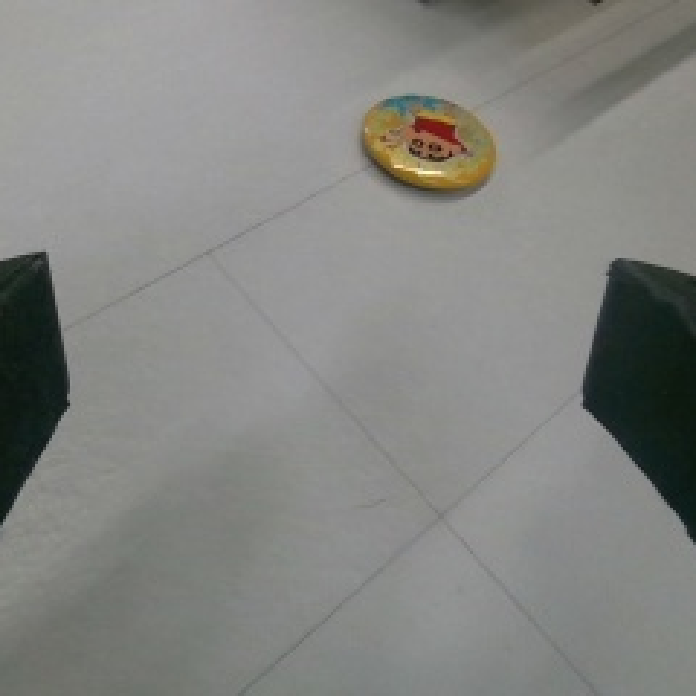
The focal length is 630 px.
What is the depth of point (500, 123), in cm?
21.6
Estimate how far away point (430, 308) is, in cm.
17.4
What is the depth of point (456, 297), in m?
0.177
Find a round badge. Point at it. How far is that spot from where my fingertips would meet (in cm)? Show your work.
Where the fingertips would meet: at (312, 321), depth ≈ 10.8 cm
Round badge: at (427, 137), depth ≈ 20.0 cm
Forward = object depth − fingertip depth = 20.0 − 10.8 = 9.2 cm
Right of the fingertips ≈ 4.1 cm
Down from the fingertips ≈ -6.2 cm
Total distance = √(forward² + right² + down²) = √(9.2² + 4.1² + (-6.2)²) = 11.8 cm
